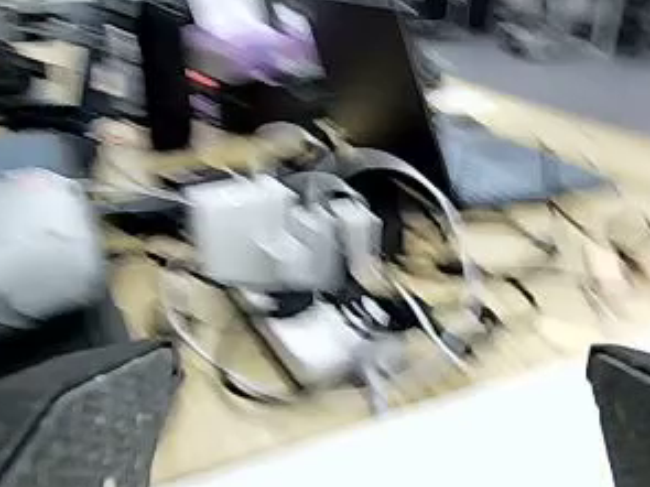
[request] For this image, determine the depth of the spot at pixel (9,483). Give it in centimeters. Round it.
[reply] 6
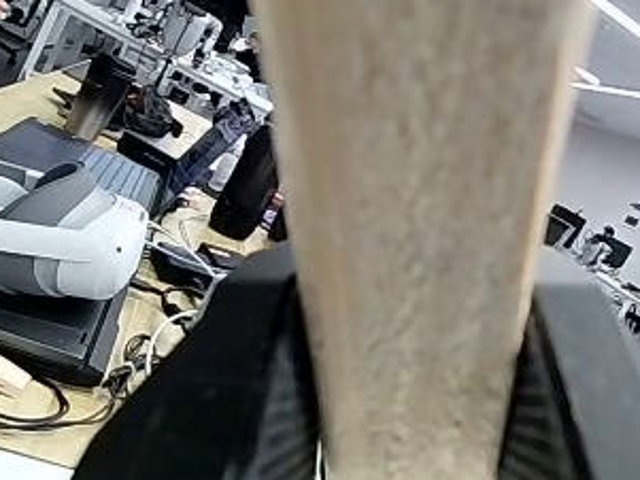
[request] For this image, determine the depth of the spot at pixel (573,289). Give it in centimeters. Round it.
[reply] 7
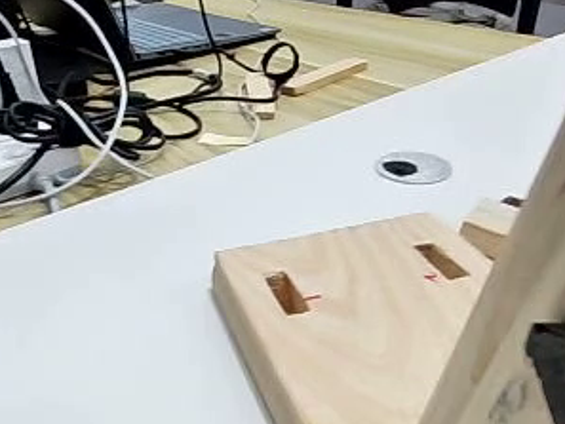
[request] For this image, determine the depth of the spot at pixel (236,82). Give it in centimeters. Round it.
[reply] 74
